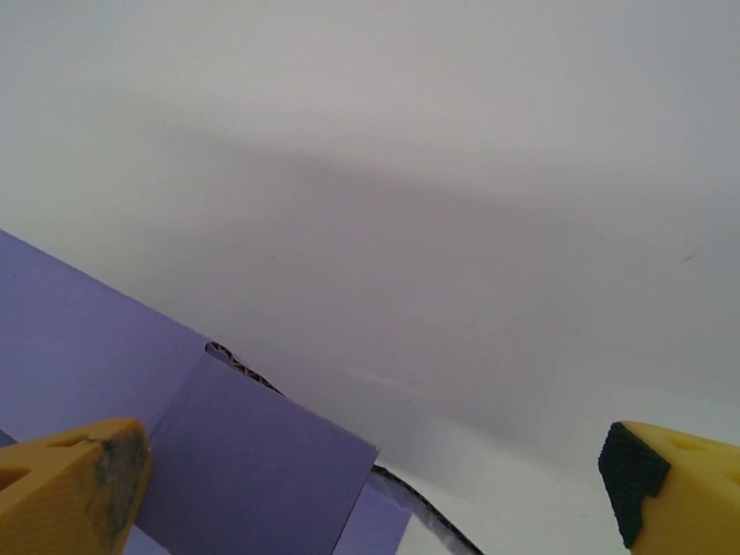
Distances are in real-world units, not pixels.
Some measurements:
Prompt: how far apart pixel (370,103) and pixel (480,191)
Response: 10.4 centimetres

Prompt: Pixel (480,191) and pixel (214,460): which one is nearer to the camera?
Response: pixel (214,460)

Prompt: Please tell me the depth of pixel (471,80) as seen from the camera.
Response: 29.7 centimetres

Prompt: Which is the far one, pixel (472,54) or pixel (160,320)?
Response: pixel (472,54)

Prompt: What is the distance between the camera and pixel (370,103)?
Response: 31.1 centimetres

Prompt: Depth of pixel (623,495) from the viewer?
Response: 8.7 centimetres

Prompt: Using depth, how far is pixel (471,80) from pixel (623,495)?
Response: 27.2 centimetres

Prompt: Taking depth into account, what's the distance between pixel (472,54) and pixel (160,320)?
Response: 27.8 centimetres

